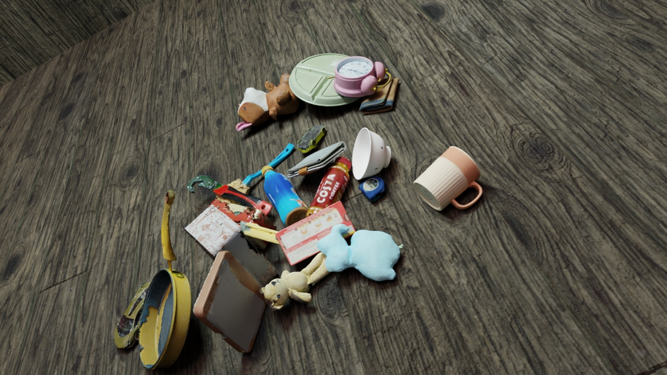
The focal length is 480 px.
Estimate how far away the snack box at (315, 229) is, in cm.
99.3
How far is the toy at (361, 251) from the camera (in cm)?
93.2
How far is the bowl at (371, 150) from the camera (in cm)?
108.1
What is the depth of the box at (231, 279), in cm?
94.8
